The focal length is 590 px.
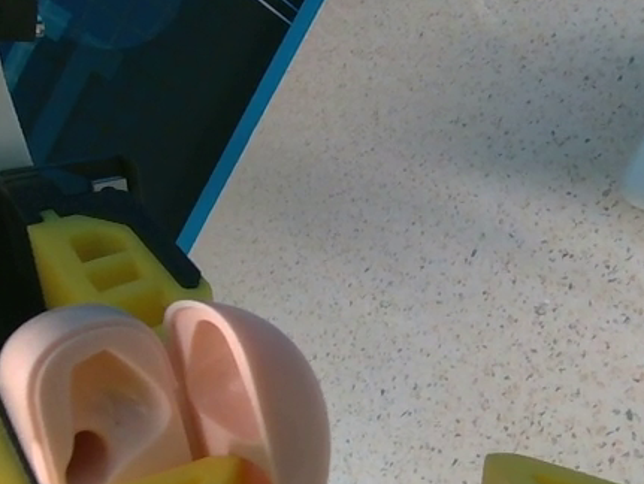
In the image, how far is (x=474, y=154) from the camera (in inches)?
15.48

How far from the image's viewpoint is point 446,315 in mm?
355

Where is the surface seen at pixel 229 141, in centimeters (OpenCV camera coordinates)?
(-11.7, -12.8, 75.8)

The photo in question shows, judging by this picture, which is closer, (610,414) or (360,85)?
(610,414)

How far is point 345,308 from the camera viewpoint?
43.1 cm

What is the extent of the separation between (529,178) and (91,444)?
0.314 meters

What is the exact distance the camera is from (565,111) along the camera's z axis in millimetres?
348

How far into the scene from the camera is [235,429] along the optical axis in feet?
0.276

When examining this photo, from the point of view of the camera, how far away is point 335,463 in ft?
1.228

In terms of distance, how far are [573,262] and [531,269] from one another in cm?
2.5

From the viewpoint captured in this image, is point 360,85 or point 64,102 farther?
point 64,102

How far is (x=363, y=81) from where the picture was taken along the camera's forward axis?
543 mm

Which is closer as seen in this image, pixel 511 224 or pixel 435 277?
pixel 511 224

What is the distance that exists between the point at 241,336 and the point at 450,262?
0.305 m

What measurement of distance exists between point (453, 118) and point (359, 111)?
123 mm

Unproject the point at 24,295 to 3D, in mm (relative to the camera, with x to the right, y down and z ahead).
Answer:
(-75, 13, 150)

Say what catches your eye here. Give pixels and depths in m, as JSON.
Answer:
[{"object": "pink charging case", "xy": [85, 416], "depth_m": 0.084}]

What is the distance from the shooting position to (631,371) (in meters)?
0.257
